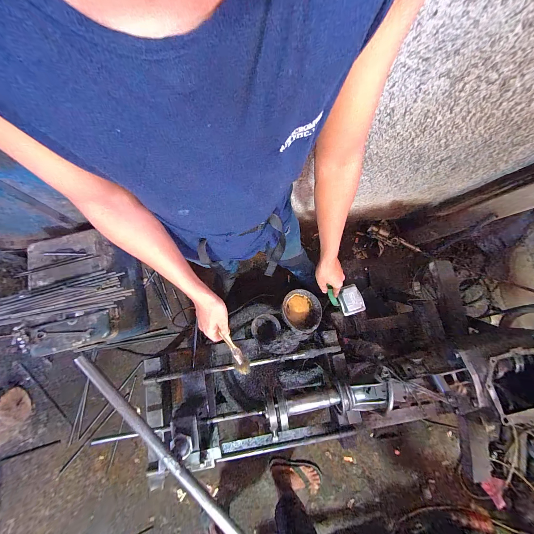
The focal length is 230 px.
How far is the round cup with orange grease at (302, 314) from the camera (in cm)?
68.8
